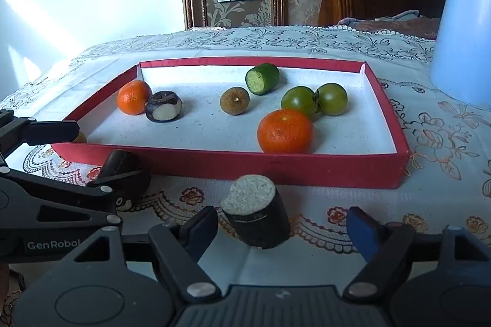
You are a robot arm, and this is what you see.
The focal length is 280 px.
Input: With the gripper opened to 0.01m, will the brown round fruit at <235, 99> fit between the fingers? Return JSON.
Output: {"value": false}
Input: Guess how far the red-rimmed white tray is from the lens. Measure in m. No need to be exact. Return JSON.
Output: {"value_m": 0.24}
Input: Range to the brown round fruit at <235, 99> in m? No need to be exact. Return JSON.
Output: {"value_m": 0.27}
